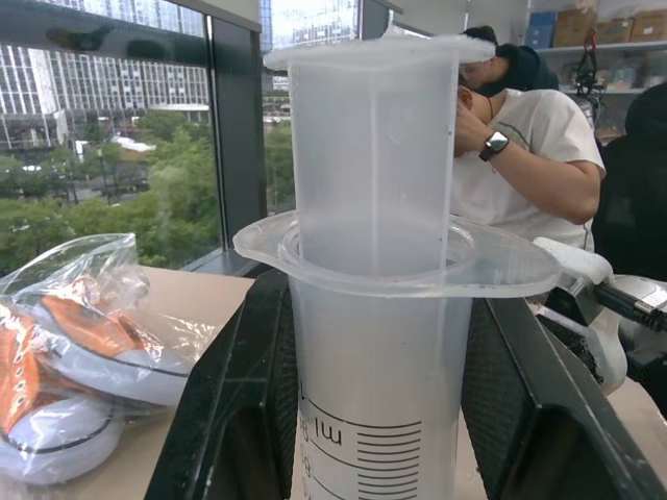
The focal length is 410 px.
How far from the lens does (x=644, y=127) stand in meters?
1.038

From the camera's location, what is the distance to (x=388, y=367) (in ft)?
0.241

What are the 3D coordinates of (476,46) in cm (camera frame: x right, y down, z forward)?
(2.2, -3.2, 6.4)

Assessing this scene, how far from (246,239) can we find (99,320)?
0.367 meters

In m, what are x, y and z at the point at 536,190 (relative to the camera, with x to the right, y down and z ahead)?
(0.423, -0.126, 0.873)

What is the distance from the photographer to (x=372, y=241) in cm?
7.2

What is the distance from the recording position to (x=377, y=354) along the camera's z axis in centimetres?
7.3

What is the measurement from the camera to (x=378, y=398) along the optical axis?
7.6cm

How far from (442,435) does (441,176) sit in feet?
0.168

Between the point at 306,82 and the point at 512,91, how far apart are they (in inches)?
40.73

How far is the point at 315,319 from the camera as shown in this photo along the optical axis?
0.249 feet

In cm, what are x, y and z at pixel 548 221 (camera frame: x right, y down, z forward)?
(48.4, -6.5, 94.0)

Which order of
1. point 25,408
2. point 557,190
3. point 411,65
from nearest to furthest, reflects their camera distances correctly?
point 411,65 → point 25,408 → point 557,190

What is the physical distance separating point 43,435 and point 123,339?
9.0cm

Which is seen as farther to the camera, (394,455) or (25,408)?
(25,408)

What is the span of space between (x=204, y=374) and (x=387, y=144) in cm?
4.6

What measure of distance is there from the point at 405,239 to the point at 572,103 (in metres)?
1.016

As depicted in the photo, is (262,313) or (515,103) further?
(515,103)

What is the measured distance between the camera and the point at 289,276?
80mm

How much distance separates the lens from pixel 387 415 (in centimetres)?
7.7

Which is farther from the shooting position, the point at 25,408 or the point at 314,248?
the point at 25,408

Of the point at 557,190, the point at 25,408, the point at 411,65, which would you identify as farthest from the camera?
the point at 557,190

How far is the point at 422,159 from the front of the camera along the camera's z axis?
68 mm
